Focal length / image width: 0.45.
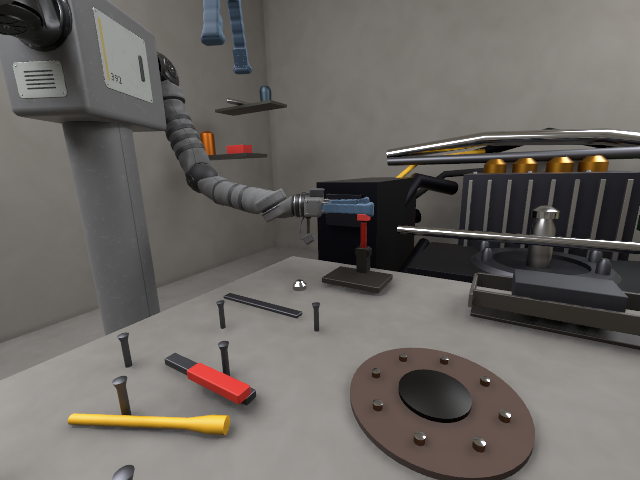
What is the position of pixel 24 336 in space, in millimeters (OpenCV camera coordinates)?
(-1719, 561, 1755)

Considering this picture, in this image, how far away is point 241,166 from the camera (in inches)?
122.40

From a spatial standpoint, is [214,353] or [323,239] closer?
[214,353]

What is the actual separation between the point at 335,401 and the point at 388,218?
1312 millimetres

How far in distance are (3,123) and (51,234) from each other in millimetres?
634

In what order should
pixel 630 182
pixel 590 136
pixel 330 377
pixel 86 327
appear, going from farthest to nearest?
pixel 86 327 > pixel 590 136 > pixel 630 182 > pixel 330 377

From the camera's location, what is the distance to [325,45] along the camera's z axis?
2.90 m

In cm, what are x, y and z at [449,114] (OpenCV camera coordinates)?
(106.5, -103.2, 248.2)

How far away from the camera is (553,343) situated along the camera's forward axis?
1.711 feet

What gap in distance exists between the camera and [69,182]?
188.9cm

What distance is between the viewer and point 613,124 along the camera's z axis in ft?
6.58

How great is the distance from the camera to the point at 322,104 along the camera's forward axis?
3.04 meters

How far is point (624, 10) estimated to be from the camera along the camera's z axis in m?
1.88

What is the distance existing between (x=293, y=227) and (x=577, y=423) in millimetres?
3265

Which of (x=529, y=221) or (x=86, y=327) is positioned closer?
(x=529, y=221)

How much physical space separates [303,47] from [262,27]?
1.843 ft

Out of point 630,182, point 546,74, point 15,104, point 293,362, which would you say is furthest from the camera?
point 546,74

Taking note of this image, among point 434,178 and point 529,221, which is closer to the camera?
point 529,221

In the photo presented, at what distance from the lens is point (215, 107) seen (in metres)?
2.77

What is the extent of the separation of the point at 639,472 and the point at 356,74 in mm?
3065

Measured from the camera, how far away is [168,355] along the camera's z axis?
51.4cm

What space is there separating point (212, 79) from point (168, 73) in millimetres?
2040

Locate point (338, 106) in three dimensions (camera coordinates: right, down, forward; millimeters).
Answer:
(181, -1308, 2957)
